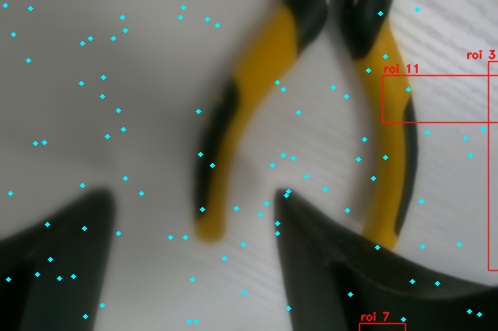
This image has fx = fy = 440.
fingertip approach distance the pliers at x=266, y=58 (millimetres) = 28
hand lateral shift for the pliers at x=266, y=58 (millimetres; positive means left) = -24
